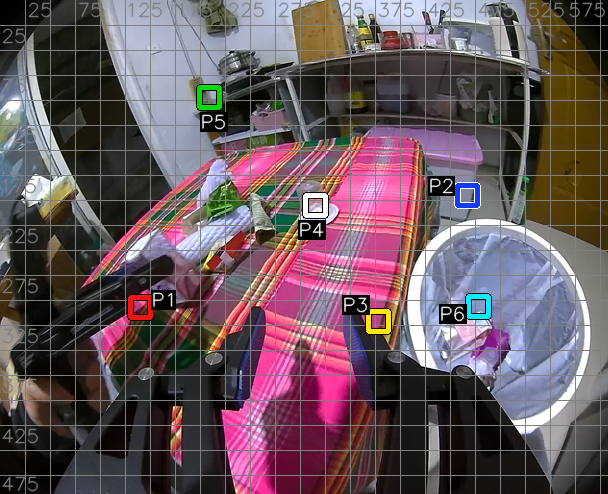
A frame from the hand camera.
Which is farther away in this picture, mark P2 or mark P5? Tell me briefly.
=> Mark P5.
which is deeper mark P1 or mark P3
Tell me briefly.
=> Mark P1.
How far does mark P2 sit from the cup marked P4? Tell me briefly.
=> Just about 83.0 centimeters.
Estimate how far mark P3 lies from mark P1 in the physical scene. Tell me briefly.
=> About 28.3 centimeters, straight-line.
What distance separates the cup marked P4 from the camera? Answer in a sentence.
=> The cup marked P4 sits about 27.1 centimeters away.
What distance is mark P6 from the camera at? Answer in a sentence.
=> It's about 27.2 centimeters away.
